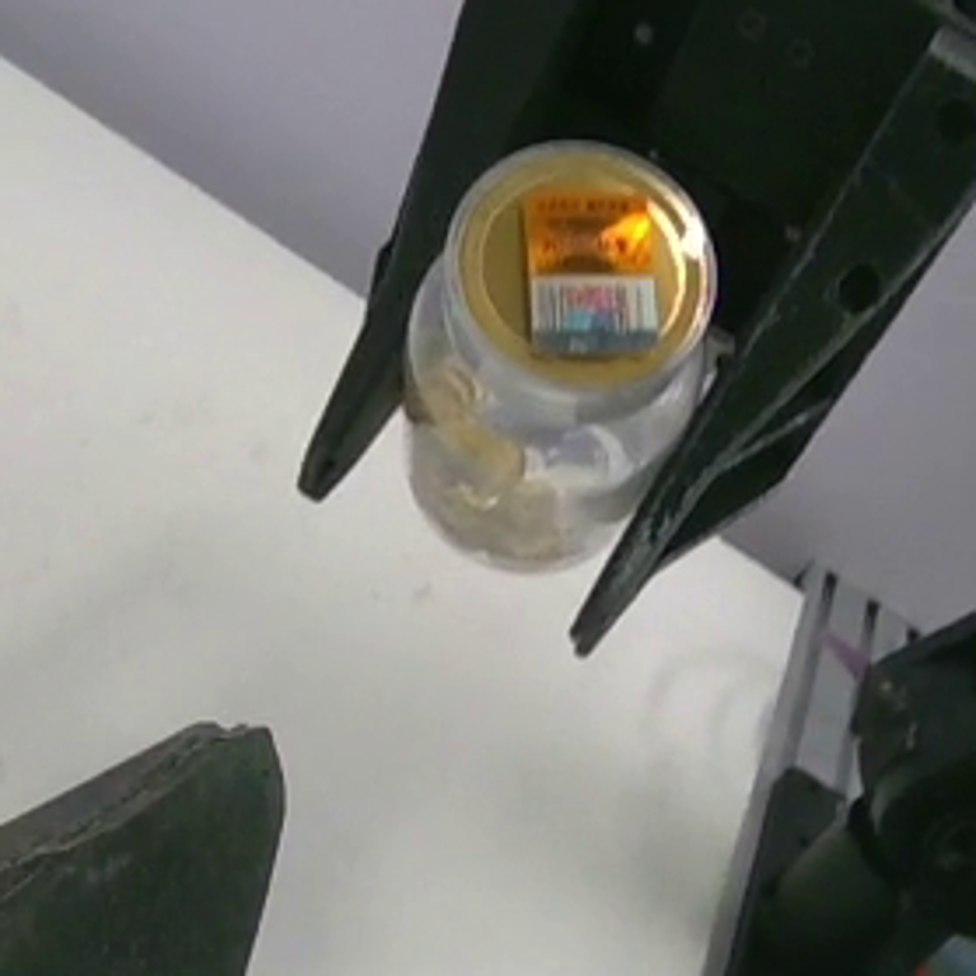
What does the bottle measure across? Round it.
5 cm.
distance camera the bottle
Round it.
20 cm.
